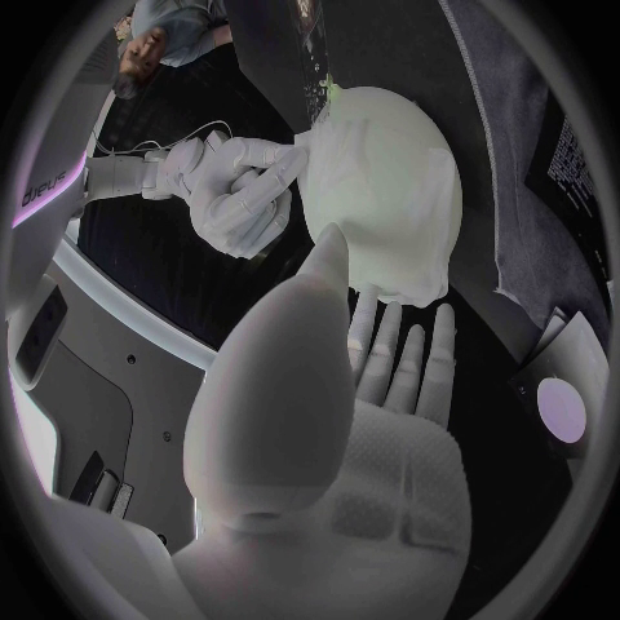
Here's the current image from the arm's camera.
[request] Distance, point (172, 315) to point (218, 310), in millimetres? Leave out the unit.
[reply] 390
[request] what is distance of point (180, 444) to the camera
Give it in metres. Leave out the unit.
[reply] 0.832
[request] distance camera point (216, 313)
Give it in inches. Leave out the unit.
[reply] 50.6
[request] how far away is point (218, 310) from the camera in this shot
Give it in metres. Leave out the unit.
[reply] 1.286
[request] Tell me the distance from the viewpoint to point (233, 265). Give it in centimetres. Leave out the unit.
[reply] 116.4
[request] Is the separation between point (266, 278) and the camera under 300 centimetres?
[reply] Yep.
